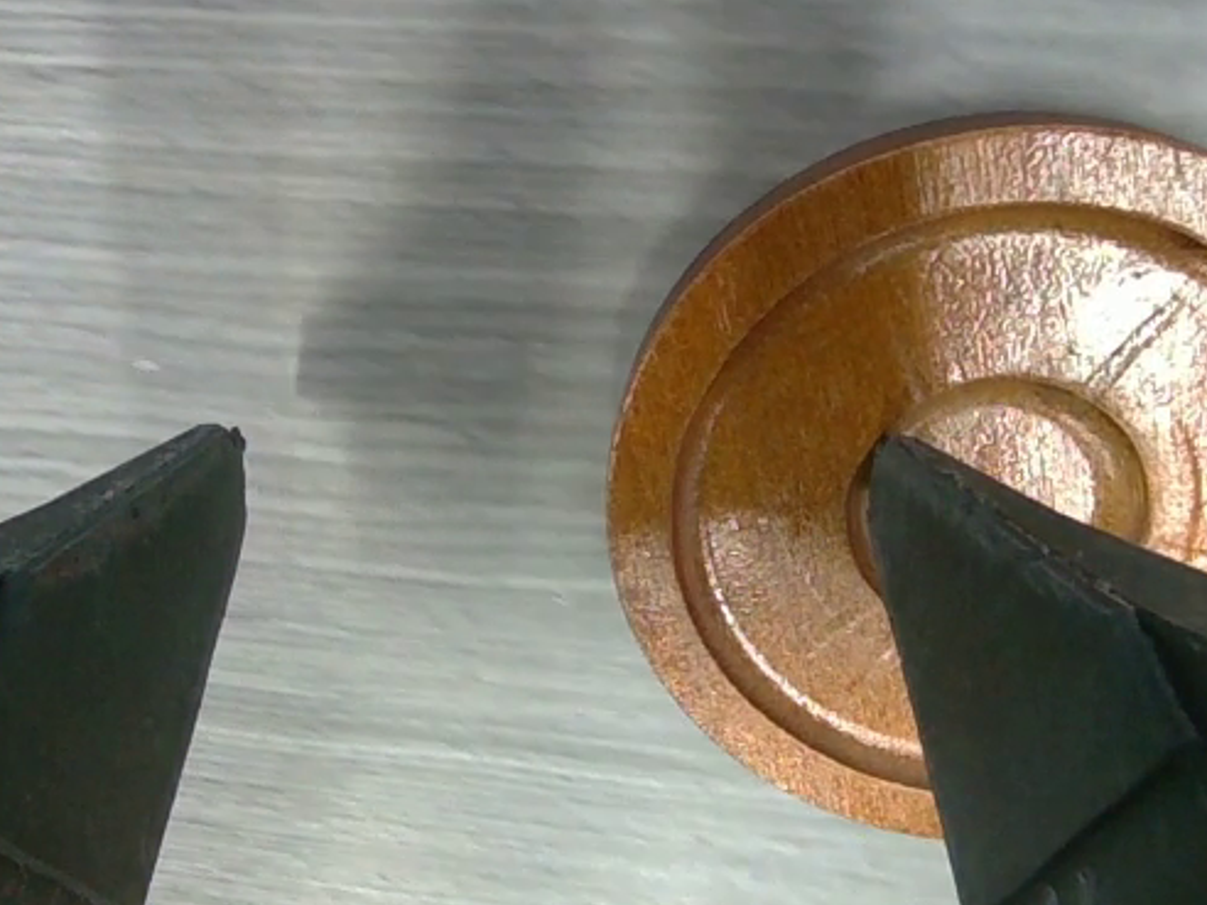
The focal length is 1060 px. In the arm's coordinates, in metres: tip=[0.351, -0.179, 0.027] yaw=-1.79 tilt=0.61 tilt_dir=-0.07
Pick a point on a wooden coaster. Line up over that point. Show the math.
Wooden coaster: at (1036, 293)
Spot straight below the gripper: (562, 428)
Error right in the picture ≈ 0.063 m
Error up in the picture ≈ 0.025 m
Picture right, in the arm's axes = (cos(yaw), sin(yaw)) = (cos(-1.79), sin(-1.79)) = (-0.217, -0.976)
Picture up, in the arm's axes = (-sin(yaw), cos(yaw)) = (0.976, -0.217)
Move = error right × picture right + error up × picture up = 0.063 × (-0.217, -0.976) + 0.025 × (0.976, -0.217) = (0.011, -0.067) m
Goal = tip + move = (0.351, -0.179) + (0.011, -0.067) = (0.362, -0.246) m
Length of the move = √(0.011² + (-0.067)²) = 0.068 m
Lined up before moving (within 0.02 m)? 0.068 ≥ 0.02, so no
